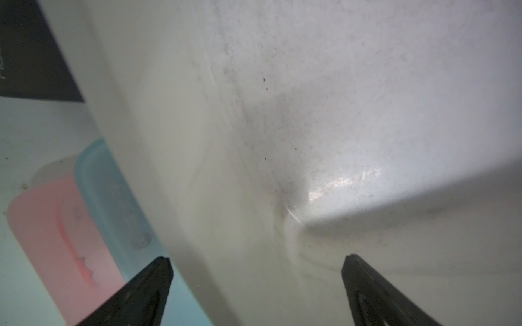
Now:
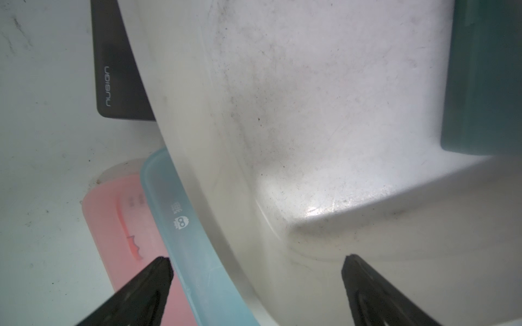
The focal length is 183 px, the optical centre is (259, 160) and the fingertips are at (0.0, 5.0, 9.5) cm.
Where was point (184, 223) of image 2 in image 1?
[144, 241]
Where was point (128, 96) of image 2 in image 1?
[35, 63]
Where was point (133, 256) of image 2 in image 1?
[85, 282]
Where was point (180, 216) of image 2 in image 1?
[139, 233]
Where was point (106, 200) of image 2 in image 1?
[41, 210]
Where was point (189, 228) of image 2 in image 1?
[152, 249]
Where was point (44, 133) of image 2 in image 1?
out of view
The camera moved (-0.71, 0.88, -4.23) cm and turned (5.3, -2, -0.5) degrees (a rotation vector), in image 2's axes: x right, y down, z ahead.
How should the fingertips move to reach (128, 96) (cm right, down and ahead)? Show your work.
In image 1: (35, 63)
Lens distortion: small
Corrected for the turn = (35, 63) rotated by (-5.3, 2, 0.5) degrees = (60, 85)
Disparity in x = 60 - 128 = -68 px
Pixels from centre = 60 - 259 = -199 px
Depth = (focal length · move right - pixels from centre · move ahead) / disparity = (183 · (-0.71) - (-199) · (-4.23)) / (-68) = (-129.93 - 841.77) / (-68) = -971.7 / (-68) = 14.3 cm
Right of the camera ≈ -10.2 cm
Down from the camera ≈ -4.7 cm
Offset = (right, down, depth) - fingertips = (-10.2, -4.7, 14.3) - (0.0, 5.0, 9.5) = (-10.2, -9.7, 4.8) cm
Between the fingers? no
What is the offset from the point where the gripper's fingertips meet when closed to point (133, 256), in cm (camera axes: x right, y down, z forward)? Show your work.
In image 1: (85, 282)
Lens distortion: small
Corrected for the turn = (85, 282) rotated by (-5.3, 2, 0.5) degrees = (84, 302)
Disparity in x = 84 - 133 = -49 px
Pixels from centre = 84 - 259 = -175 px
Depth = (focal length · move right - pixels from centre · move ahead) / disparity = (183 · (-0.71) - (-175) · (-4.23)) / (-49) = (-129.93 - 740.25) / (-49) = -870.18 / (-49) = 17.8 cm
Right of the camera ≈ -12.3 cm
Down from the camera ≈ 8.8 cm
Offset = (right, down, depth) - fingertips = (-12.3, 8.8, 17.8) - (0.0, 5.0, 9.5) = (-12.3, 3.8, 8.3) cm
Between the fingers? no
